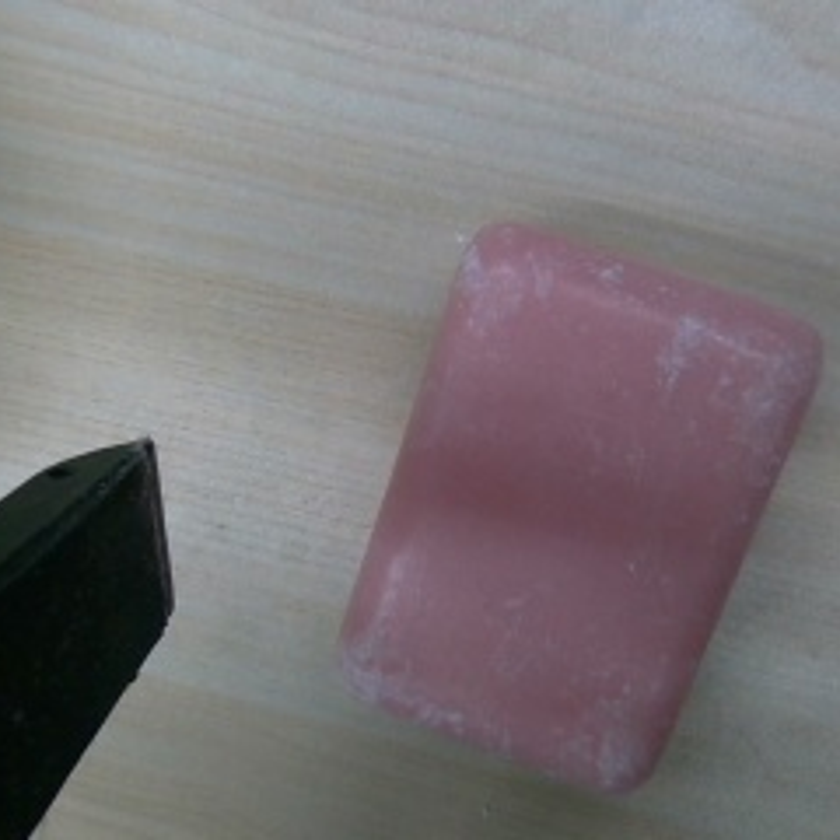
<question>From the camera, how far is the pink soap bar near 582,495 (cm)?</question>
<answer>10.9cm</answer>
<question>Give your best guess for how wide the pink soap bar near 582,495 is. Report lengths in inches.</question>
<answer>2.0in</answer>
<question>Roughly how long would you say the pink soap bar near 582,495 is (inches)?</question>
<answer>2.9in</answer>
